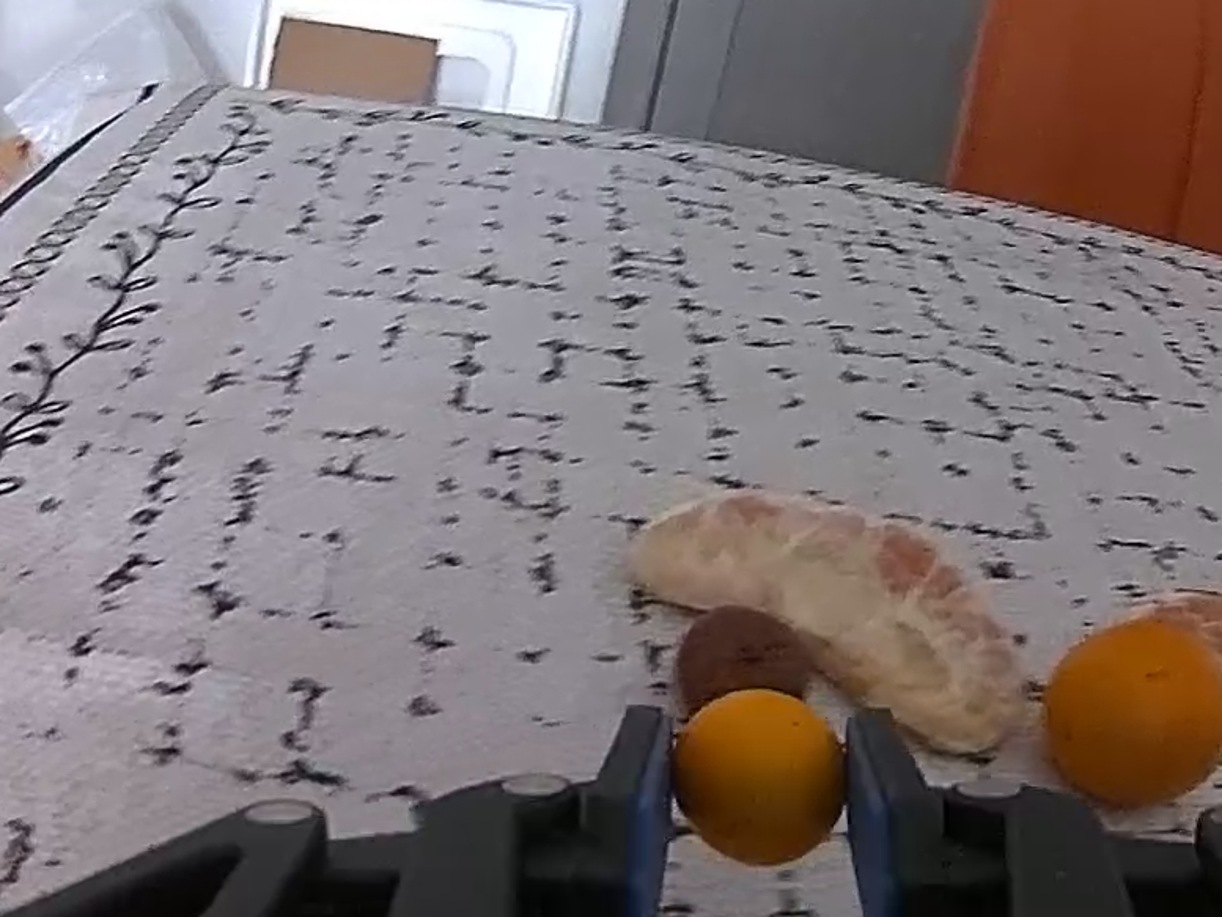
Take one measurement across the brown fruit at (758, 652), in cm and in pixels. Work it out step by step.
Actual size ≈ 2.5 cm
Endpoints: (674, 666), (806, 645)
Size in pixels = √((806 − 674)² + (666 − 645)²) = 134 px
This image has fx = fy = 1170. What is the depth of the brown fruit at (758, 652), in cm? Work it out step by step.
Distance from the camera = focal length × actual size / size in pixels = 1170 × 2.5 / 134 = 21.8 cm
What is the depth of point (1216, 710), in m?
0.22
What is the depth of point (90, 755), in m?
0.17
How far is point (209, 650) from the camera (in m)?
0.20
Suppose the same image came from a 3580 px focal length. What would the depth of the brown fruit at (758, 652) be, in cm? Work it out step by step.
Distance from the camera = focal length × actual size / size in pixels = 3580 × 2.5 / 134 = 66.8 cm
